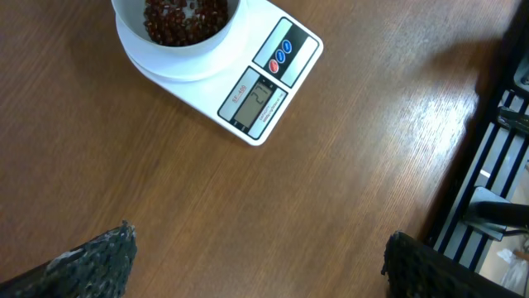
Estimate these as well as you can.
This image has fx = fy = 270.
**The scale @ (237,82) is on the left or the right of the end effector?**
Left

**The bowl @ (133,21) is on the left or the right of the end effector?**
Left

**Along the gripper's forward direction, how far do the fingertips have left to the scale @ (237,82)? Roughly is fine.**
24 cm

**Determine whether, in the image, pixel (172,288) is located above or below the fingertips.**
Below

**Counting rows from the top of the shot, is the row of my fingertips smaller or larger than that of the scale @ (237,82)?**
Larger

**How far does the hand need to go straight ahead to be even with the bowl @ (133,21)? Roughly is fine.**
22 cm

